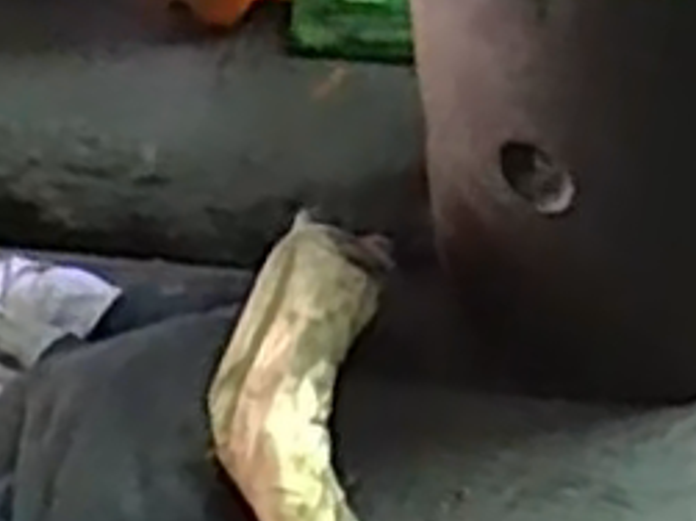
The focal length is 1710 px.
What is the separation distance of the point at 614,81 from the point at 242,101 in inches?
7.08

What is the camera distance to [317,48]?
501mm

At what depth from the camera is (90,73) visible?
1.647ft

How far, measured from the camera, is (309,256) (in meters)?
0.386

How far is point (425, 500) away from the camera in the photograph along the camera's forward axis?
0.395 m

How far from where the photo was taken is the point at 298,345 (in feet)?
1.227

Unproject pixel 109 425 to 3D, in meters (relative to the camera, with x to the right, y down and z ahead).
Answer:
(-0.051, 0.036, 0.388)

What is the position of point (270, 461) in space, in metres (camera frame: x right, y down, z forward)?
(-0.015, 0.041, 0.361)

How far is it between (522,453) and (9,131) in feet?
0.603

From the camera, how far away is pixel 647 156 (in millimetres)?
349

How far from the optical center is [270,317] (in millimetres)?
382

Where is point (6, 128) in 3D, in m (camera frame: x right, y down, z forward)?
(-0.093, -0.037, 0.500)

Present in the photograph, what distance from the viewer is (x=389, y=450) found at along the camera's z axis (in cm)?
40.3

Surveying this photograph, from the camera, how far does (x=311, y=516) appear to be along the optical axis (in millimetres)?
357

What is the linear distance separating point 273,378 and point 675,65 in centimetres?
11.0
